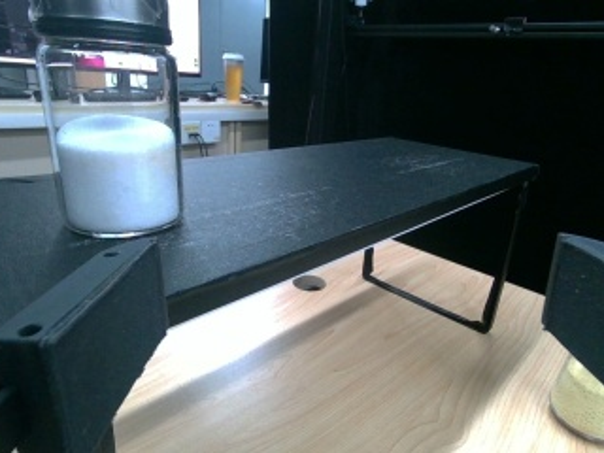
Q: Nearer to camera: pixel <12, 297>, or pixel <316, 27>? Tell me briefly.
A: Pixel <12, 297> is nearer the lens.
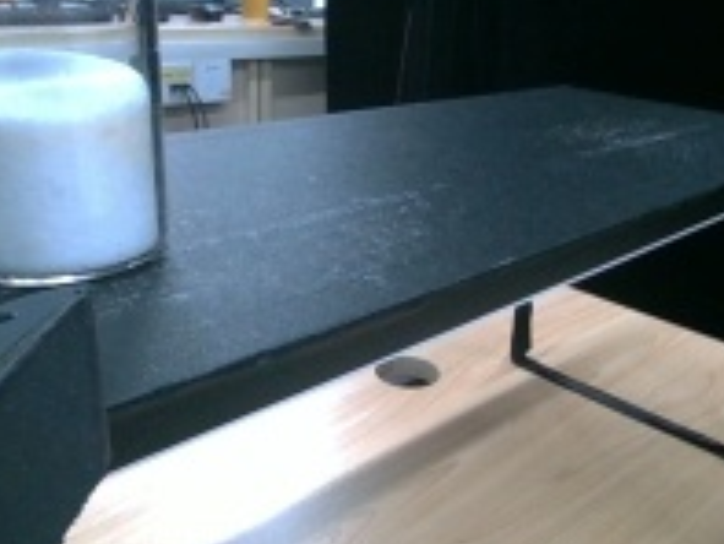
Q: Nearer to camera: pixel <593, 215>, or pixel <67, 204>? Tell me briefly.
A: Pixel <67, 204> is nearer the lens.
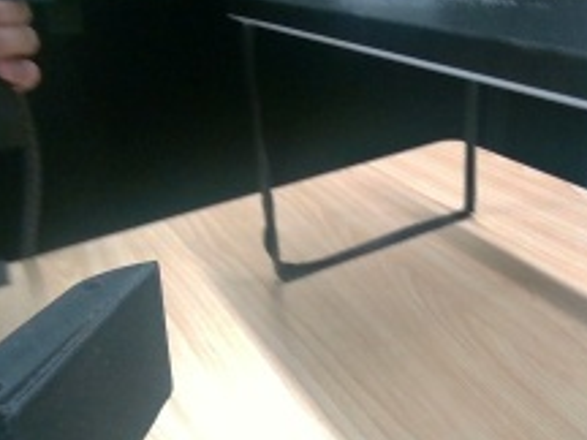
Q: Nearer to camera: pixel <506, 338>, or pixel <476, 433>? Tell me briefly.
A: Pixel <476, 433> is nearer the lens.
